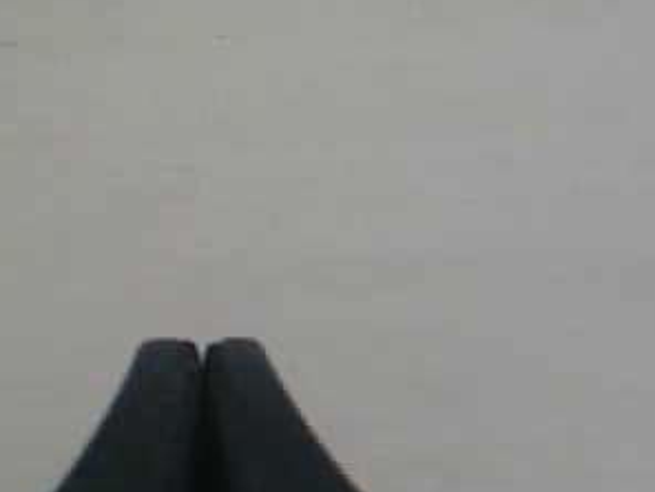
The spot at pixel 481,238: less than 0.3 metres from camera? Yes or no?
No.
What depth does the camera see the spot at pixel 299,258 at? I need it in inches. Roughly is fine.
17 inches.
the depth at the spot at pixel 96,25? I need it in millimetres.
562 millimetres.
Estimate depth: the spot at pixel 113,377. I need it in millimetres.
373 millimetres.
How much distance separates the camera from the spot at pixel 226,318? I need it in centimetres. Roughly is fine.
40 centimetres.
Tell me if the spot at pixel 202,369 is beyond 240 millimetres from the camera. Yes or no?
No.
